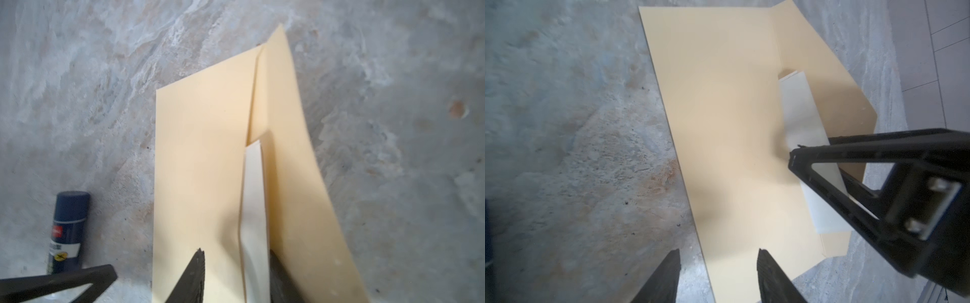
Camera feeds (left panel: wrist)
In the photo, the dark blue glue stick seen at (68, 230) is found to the left of the gripper.
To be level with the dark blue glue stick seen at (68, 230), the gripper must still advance 2.5 in.
